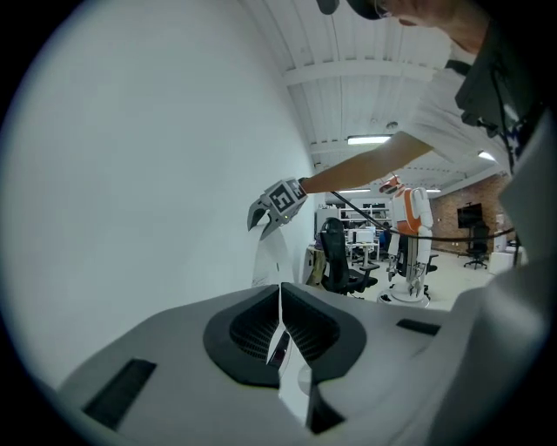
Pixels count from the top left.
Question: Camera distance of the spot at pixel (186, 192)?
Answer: 33.6 cm

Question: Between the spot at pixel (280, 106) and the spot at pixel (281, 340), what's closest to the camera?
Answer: the spot at pixel (281, 340)

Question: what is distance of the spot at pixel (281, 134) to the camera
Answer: 106.6 cm

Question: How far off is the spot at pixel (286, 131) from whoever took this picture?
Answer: 121.7 cm

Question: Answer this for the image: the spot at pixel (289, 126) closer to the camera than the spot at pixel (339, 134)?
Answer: yes

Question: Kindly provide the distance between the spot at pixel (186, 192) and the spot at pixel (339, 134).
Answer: 296.0 cm

